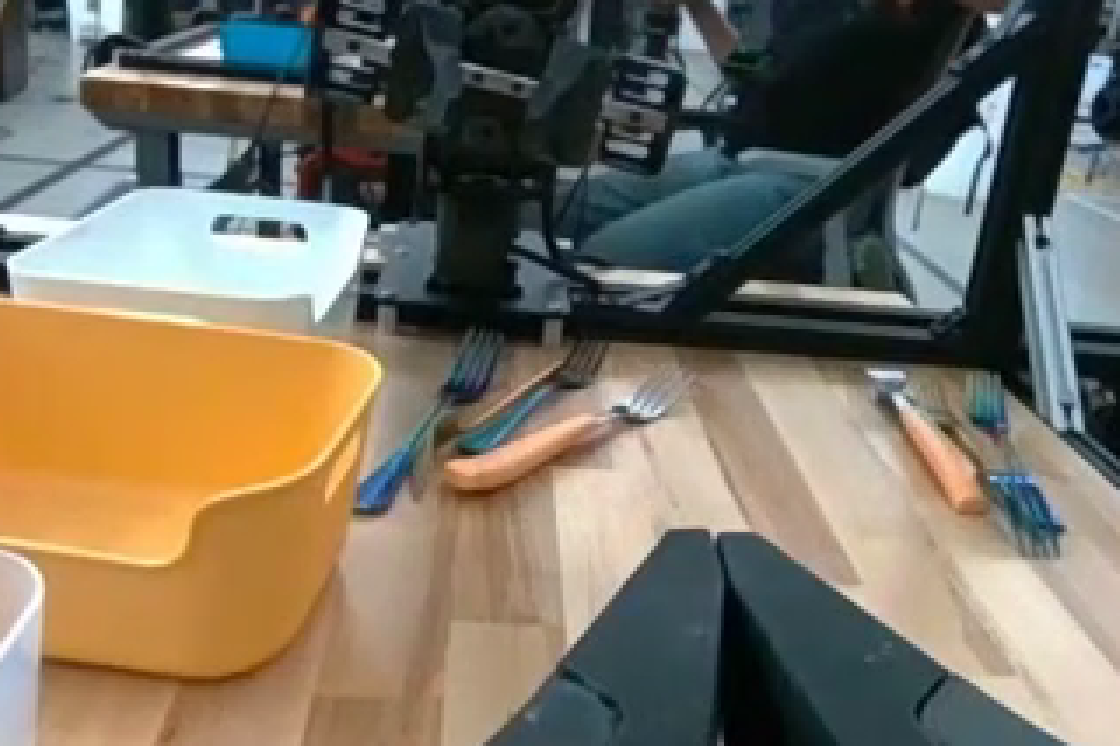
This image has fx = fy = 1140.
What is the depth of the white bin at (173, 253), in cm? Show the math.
Physical size ≈ 15.6 cm
Edges: (43, 238), (356, 273)
Size in the image = √((356 − 43)² + (273 − 238)²) = 315 px
Distance from the camera = focal length × physical size ÷ size in the image = 1140 × 15.6 ÷ 315 = 56.5 cm
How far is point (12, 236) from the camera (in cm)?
77.2
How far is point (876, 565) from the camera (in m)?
0.519
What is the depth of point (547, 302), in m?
0.763
